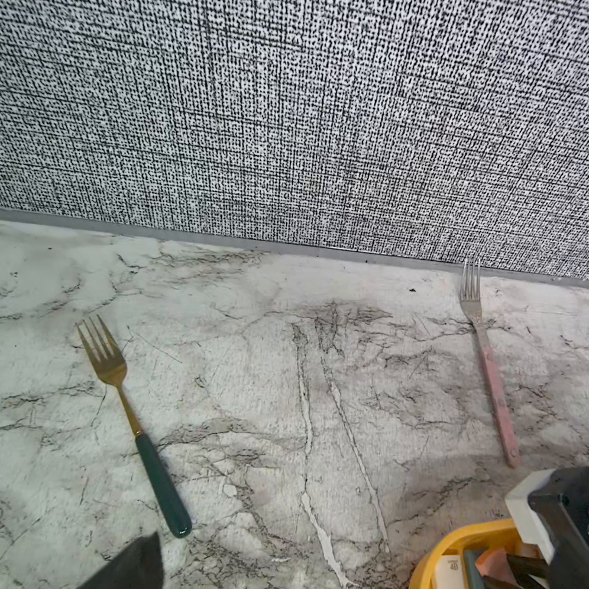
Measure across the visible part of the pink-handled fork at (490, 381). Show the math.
True span ≈ 21.4 cm
Edges: (464, 263), (509, 466)
Span in pixels = √((509 − 464)² + (466 − 263)²) = 208 px
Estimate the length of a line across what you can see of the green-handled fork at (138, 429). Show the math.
True span ≈ 19.7 cm
Edges: (89, 320), (186, 535)
Span in pixels = √((186 − 89)² + (535 − 320)²) = 236 px
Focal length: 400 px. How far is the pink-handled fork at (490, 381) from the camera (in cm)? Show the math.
Depth = focal length × true span ÷ span in pixels = 400 × 21.4 ÷ 208 = 41.2 cm
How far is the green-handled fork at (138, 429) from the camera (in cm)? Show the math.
Depth = focal length × true span ÷ span in pixels = 400 × 19.7 ÷ 236 = 33.4 cm
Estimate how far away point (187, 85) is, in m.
0.333
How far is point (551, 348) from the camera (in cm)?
43.6
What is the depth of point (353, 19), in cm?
29.8
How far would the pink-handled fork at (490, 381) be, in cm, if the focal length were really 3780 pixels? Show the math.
Depth = focal length × true span ÷ span in pixels = 3780 × 21.4 ÷ 208 = 388.9 cm
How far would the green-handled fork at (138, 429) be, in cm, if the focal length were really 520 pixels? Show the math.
Depth = focal length × true span ÷ span in pixels = 520 × 19.7 ÷ 236 = 43.4 cm
